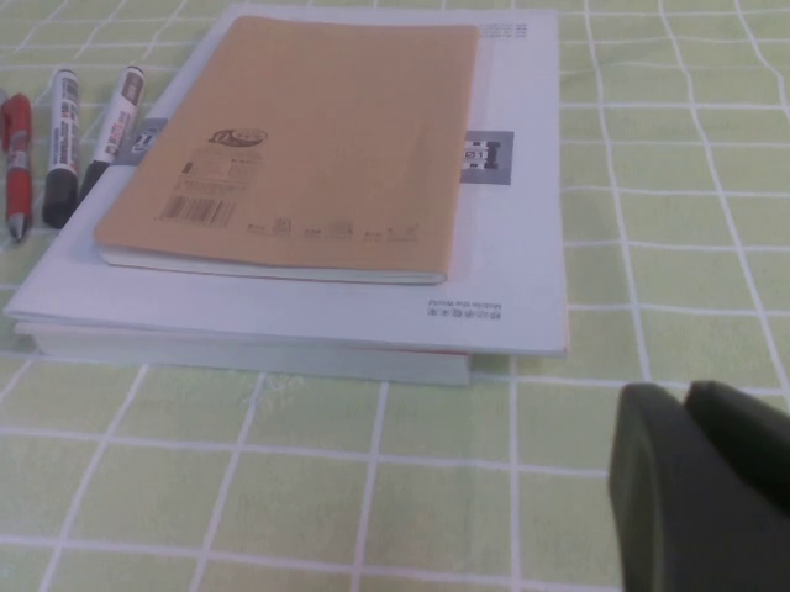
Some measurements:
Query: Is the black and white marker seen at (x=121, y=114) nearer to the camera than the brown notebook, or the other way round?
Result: brown notebook
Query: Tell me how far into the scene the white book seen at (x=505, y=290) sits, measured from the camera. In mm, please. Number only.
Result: 281
